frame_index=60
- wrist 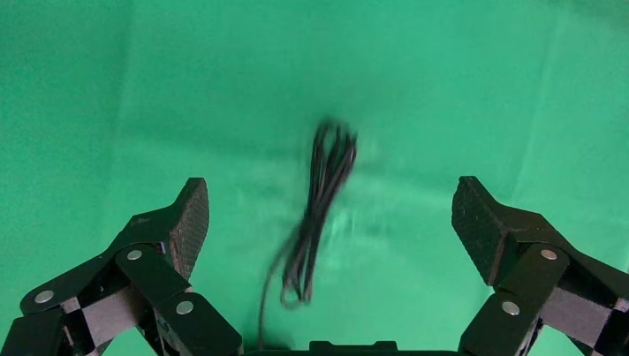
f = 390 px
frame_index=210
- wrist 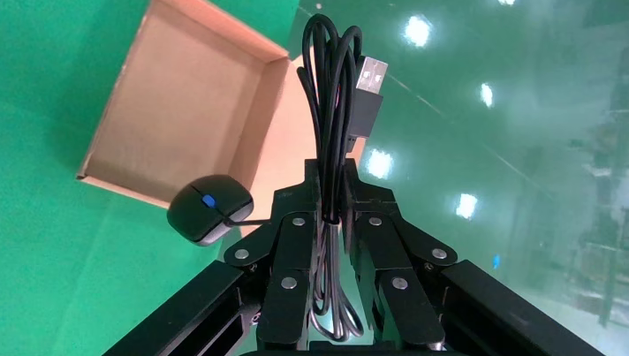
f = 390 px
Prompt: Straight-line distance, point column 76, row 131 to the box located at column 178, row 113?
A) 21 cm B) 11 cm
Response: B

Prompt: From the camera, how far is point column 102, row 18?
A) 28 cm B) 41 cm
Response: B

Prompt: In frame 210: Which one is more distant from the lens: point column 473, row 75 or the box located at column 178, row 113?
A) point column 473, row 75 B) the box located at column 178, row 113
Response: A

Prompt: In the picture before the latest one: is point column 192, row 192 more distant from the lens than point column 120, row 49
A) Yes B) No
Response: B

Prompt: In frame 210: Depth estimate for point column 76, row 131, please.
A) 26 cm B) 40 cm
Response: B

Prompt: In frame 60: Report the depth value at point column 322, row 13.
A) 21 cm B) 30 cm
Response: B

